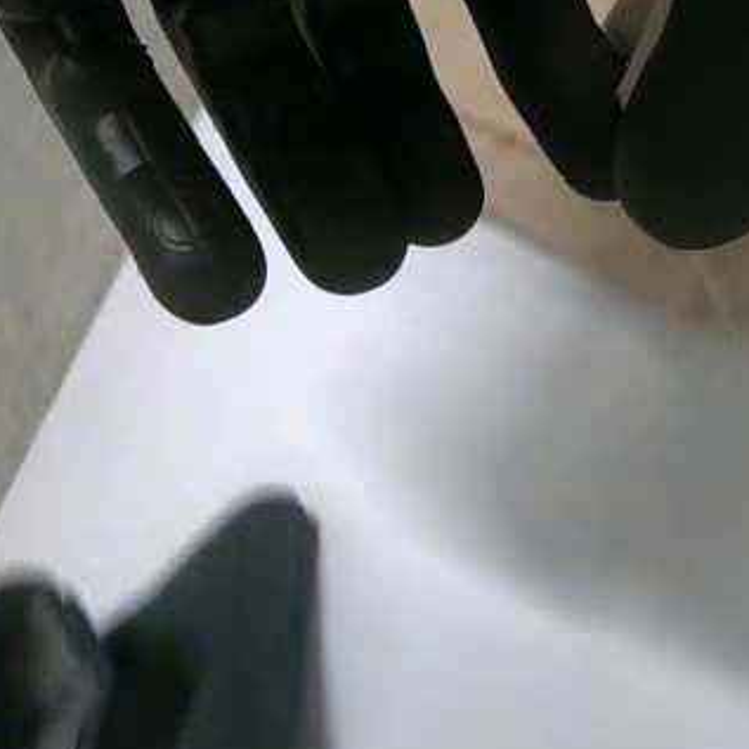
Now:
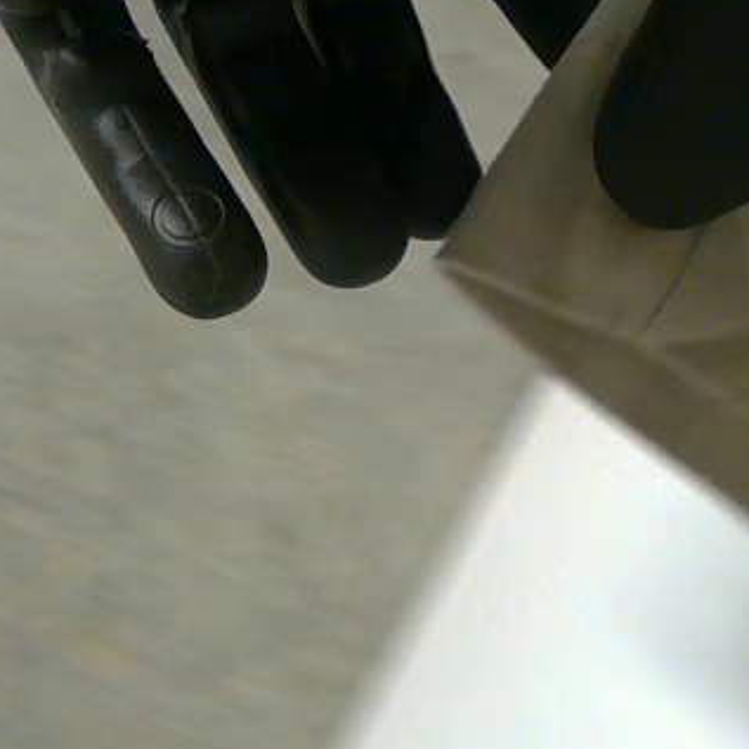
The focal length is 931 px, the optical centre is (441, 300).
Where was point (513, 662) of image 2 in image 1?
[174, 341]
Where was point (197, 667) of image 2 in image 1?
out of view
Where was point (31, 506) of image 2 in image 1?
out of view
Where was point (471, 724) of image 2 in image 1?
[134, 411]
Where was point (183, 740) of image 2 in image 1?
out of view
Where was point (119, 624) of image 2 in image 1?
out of view
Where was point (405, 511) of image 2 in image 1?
[56, 252]
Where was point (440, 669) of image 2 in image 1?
[103, 387]
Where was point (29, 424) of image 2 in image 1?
out of view
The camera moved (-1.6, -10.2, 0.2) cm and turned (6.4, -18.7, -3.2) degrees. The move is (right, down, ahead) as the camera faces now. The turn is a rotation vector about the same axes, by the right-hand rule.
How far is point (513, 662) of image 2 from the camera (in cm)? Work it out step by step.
In image 1: (174, 341)
Lens distortion: small
Without the rotation = (174, 341) rotated by (-6.4, 18.7, 3.2) degrees = (479, 437)
Disparity in y = 437 - 662 = -225 px
Pixels from centre = 437 - 300 = 137 px
Depth = (focal length * move down - pixels from centre * move ahead) / disparity = (931 * (-10.2) - 137 * 0.2) / (-225) = (-9496.2 - 27.4) / (-225) = -9523.6 / (-225) = 42.3 cm
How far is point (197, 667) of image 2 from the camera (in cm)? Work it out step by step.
In image 1: out of view, so can't triangulate
Depth ~ 53.5 cm
